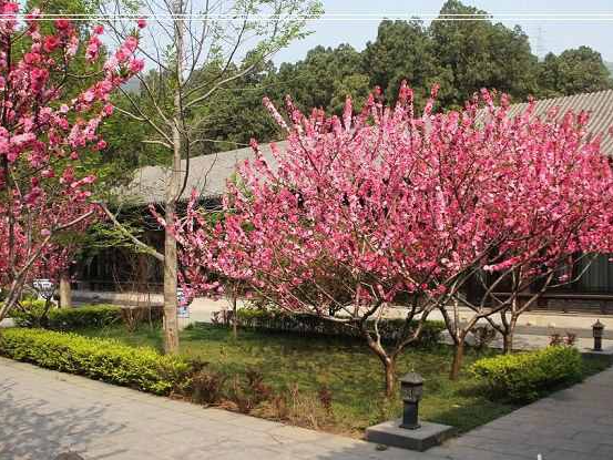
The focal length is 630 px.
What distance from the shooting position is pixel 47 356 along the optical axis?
1343 cm

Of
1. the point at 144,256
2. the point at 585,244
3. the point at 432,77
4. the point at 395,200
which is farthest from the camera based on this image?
the point at 432,77

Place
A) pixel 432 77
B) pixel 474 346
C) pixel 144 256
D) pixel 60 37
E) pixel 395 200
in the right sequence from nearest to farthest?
pixel 60 37
pixel 395 200
pixel 474 346
pixel 144 256
pixel 432 77

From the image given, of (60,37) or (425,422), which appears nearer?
(60,37)

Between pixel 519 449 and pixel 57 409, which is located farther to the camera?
pixel 57 409

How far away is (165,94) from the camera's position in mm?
12190

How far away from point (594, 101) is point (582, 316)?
26.6 ft

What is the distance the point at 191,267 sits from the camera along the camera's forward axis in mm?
12798

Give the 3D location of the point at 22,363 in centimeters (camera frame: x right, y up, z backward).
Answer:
(-648, -304, -1424)

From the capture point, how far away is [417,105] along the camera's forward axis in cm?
3875

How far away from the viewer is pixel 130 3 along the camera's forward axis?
39.1ft

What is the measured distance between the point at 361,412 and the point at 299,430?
1268mm

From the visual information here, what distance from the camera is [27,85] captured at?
4.63m

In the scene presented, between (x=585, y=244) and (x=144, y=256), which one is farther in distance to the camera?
(x=144, y=256)

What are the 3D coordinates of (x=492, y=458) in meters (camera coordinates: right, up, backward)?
(2.12, -2.60, -7.19)

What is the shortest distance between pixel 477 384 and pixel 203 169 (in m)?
19.9

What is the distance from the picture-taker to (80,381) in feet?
39.2

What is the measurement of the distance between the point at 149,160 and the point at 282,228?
7368mm

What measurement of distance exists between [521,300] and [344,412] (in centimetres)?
1258

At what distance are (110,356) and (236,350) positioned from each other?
4.15 meters

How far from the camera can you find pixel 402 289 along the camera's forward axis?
9.64m

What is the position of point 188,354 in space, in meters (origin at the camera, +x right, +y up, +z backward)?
(-2.71, -2.86, -14.43)

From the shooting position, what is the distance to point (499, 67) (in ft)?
135
